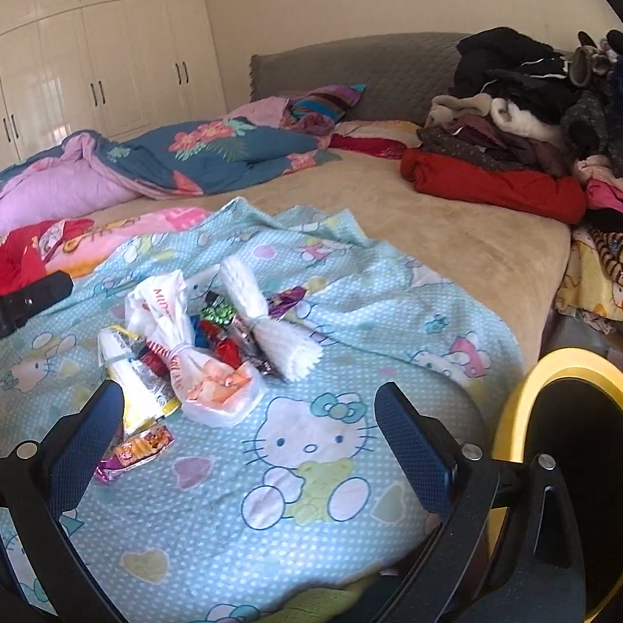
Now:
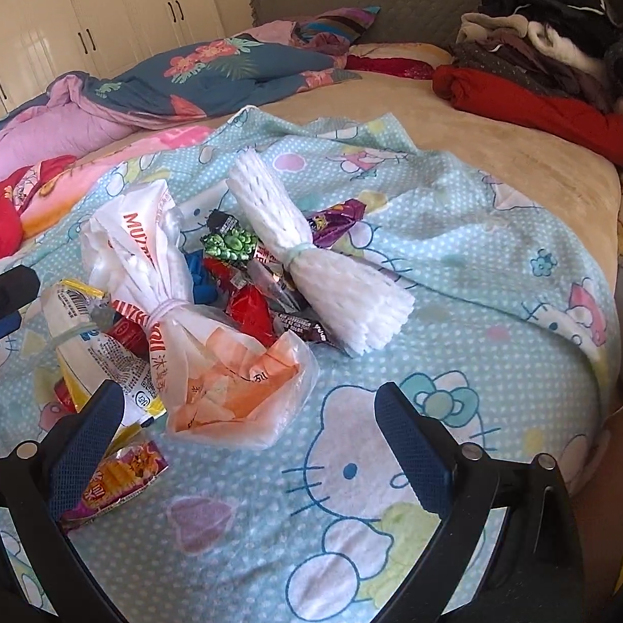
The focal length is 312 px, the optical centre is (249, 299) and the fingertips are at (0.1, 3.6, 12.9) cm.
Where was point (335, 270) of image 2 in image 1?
[276, 332]
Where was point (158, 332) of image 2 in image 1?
[176, 360]
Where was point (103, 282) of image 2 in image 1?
[139, 329]
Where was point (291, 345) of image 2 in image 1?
[247, 368]
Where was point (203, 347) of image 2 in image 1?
[201, 369]
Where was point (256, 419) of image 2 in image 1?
[227, 405]
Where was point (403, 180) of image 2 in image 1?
[344, 268]
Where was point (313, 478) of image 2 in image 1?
[259, 445]
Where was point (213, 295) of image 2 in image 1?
[206, 342]
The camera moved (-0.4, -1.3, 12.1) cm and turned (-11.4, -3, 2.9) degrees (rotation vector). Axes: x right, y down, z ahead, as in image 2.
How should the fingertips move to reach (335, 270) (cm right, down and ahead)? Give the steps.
In image 1: (276, 332)
Lens distortion: small
Corrected for the turn = (276, 332) rotated by (11.4, 3, -2.9) degrees = (293, 268)
Parallax in x = 293 - 335 = -42 px
Pixels from centre = 293 - 249 = 44 px
Depth = (focal length · move right - pixels from centre · move ahead) / parallax = (312 · (-0.4) - 44 · 12.1) / (-42) = (-124.8 - 532.4) / (-42) = -657.2 / (-42) = 15.6 cm
Right of the camera = (x - centre x) · depth / focal length = (335 - 249) · 15.6 / 312 = 4.3 cm
Down from the camera = (y - centre y) · depth / focal length = (270 - 299) · 15.6 / 312 = -1.4 cm
Offset = (right, down, depth) - fingertips = (4.3, -1.4, 15.6) - (0.1, 3.6, 12.9) = (4.2, -5.0, 2.7) cm
Between the fingers? no
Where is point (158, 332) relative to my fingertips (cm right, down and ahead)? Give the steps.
In image 1: (176, 360)
Lens distortion: small
Corrected for the turn = (176, 360) rotated by (11.4, 3, -2.9) degrees = (196, 300)
Parallax in x = 196 - 158 = 38 px
Pixels from centre = 196 - 249 = -53 px
Depth = (focal length · move right - pixels from centre · move ahead) / parallax = (312 · (-0.4) - (-53) · 12.1) / 38 = (-124.8 - (-641.3)) / 38 = 516.5 / 38 = 13.6 cm
Right of the camera = (x - centre x) · depth / focal length = (158 - 249) · 13.6 / 312 = -4.0 cm
Down from the camera = (y - centre y) · depth / focal length = (332 - 299) · 13.6 / 312 = 1.4 cm
Offset = (right, down, depth) - fingertips = (-4.0, 1.4, 13.6) - (0.1, 3.6, 12.9) = (-4.1, -2.2, 0.7) cm
Between the fingers? no
